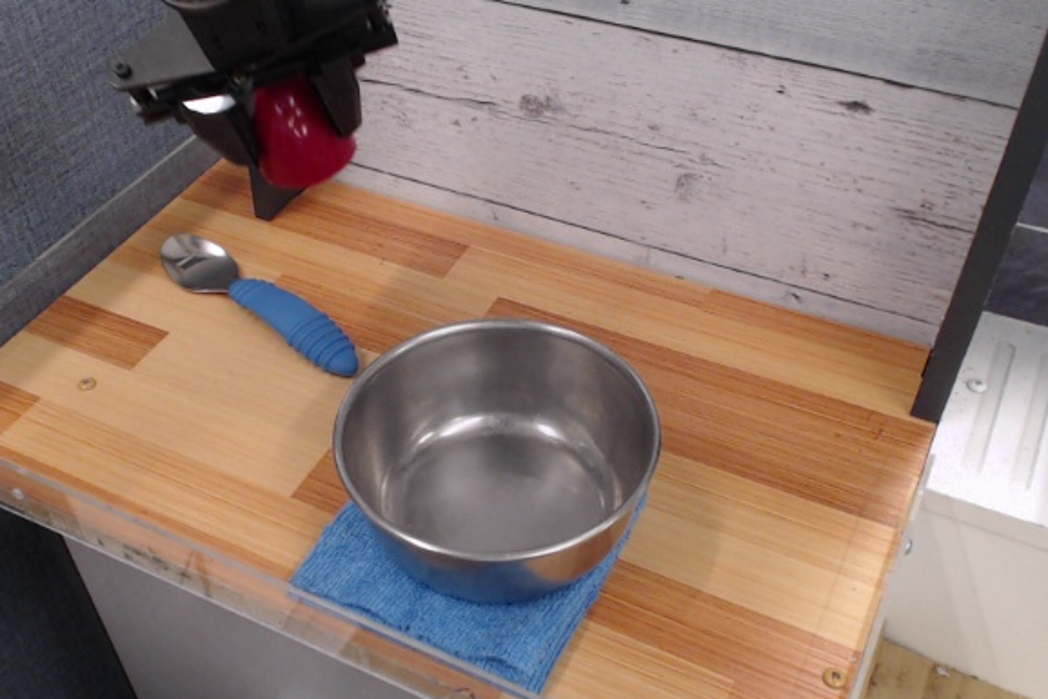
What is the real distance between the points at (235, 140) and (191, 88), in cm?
3.1
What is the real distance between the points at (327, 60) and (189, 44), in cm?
4.9
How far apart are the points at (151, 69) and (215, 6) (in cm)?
6.0
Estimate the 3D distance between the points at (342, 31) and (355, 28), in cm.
1.0
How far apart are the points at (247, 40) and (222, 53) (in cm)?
1.0
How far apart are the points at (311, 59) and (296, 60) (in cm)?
0.5
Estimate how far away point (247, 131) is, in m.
0.444
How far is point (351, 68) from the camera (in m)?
0.406
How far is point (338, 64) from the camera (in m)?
0.405
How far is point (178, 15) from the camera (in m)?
0.399
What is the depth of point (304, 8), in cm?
39.5
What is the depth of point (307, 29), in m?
0.392
